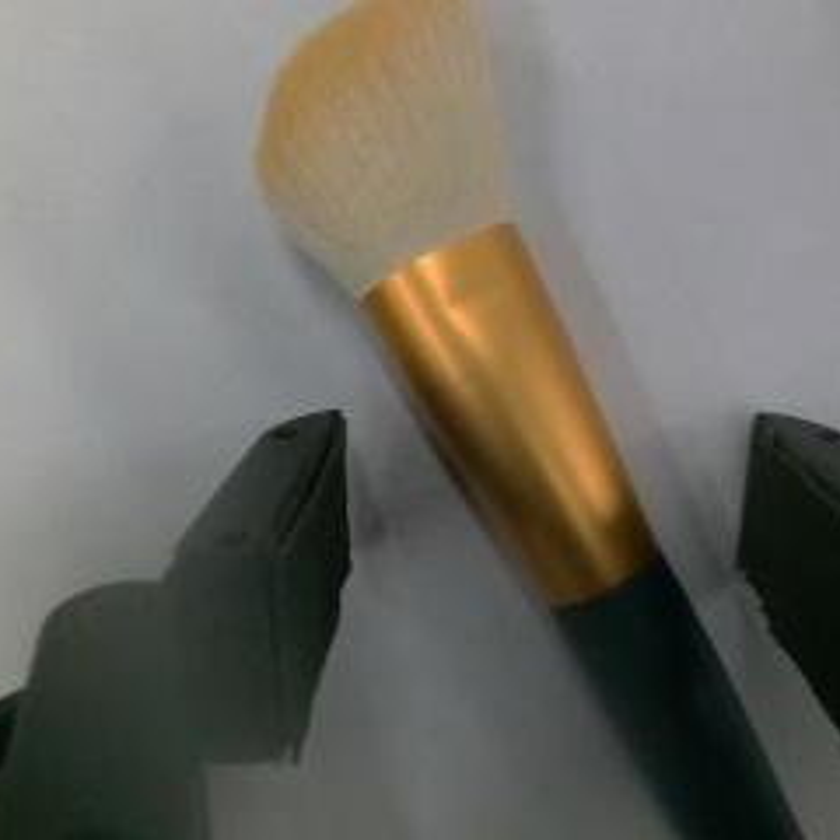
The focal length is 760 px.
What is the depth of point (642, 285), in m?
0.107
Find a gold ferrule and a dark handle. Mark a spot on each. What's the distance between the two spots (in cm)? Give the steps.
Gold ferrule: pixel (460, 309), depth ≈ 9.3 cm
Dark handle: pixel (635, 638), depth ≈ 9.4 cm
Gap across the image ≈ 4.6 cm
Depth gap = 9.4 - 9.3 = 0.1 cm
Distance = sqrt(gap across the image^2 + depth gap^2) = sqrt(4.6^2 + 0.1^2) = 4.6 cm
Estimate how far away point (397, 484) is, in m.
0.111
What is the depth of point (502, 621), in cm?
11.2
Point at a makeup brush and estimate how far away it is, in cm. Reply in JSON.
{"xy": [383, 176], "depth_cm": 8.9}
